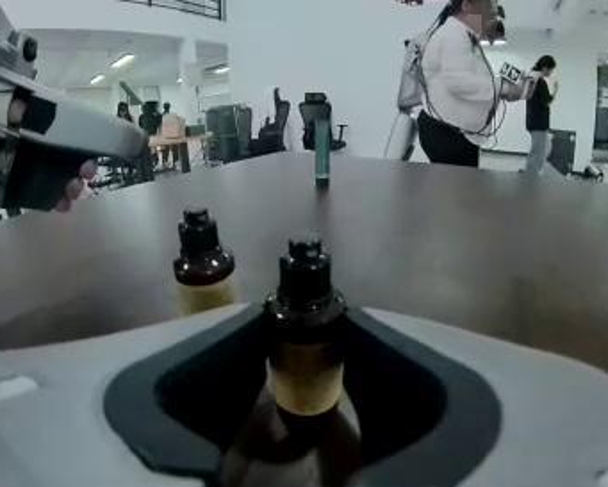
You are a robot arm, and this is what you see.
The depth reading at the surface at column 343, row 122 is 3.51 m.
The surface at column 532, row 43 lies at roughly 3.09 m from the camera.
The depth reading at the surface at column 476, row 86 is 0.88 m.
